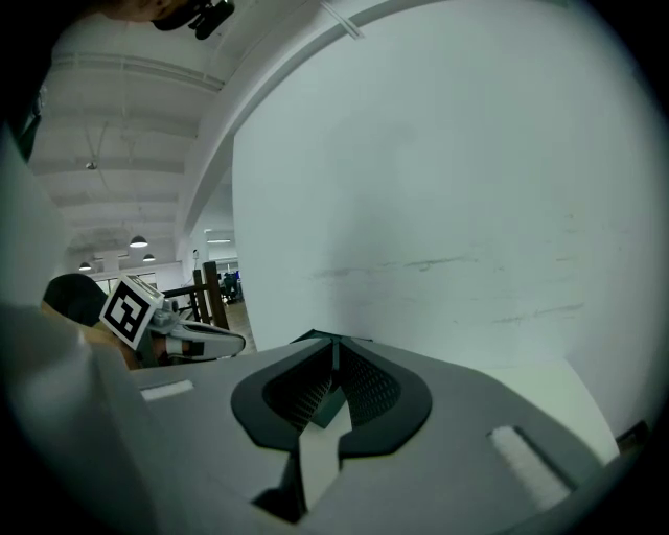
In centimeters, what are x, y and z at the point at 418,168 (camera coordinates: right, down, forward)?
(19.4, -22.1, 31.4)

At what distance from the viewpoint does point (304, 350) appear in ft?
0.29

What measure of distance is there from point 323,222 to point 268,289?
1.459 feet

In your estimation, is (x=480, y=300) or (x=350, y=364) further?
(x=480, y=300)

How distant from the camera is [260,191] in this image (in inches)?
26.65

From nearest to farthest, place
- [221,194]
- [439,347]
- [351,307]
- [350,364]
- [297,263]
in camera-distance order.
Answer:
1. [350,364]
2. [439,347]
3. [351,307]
4. [297,263]
5. [221,194]

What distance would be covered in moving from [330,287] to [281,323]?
0.36 metres

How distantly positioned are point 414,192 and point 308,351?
381 mm

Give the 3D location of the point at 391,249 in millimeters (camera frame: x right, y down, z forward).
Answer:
(137, -34, 377)

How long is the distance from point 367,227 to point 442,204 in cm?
19.0

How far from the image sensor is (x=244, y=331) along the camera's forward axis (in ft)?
8.16

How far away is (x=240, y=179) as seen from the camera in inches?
31.57

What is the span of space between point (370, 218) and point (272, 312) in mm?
624

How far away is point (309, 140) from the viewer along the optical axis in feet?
1.58

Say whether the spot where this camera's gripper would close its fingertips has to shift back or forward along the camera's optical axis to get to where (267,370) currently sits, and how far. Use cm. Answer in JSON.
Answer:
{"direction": "back", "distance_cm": 4.3}

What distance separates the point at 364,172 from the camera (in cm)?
39.1

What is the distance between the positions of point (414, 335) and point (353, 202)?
15.44 inches

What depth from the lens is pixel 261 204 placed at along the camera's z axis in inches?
26.70

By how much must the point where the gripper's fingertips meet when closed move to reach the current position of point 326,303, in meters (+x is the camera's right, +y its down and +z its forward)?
(-0.025, 0.082, 0.407)

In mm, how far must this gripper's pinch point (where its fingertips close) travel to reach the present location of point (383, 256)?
319

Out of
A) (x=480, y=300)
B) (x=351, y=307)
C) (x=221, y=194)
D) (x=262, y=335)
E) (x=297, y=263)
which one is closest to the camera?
(x=480, y=300)

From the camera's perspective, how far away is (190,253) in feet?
9.44

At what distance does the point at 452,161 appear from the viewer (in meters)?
0.27

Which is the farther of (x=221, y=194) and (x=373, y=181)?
(x=221, y=194)

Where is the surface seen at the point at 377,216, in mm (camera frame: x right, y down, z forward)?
(106, -118, 387)

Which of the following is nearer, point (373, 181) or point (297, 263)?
point (373, 181)

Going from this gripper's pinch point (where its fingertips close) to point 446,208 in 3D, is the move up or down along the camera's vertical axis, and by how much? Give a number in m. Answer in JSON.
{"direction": "up", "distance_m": 0.172}
